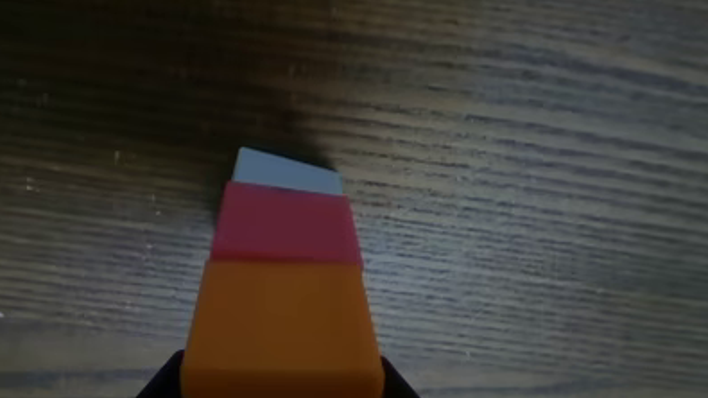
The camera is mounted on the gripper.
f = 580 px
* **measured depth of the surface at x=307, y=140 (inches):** 5.6
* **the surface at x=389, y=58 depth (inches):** 5.4
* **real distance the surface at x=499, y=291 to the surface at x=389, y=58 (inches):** 2.9
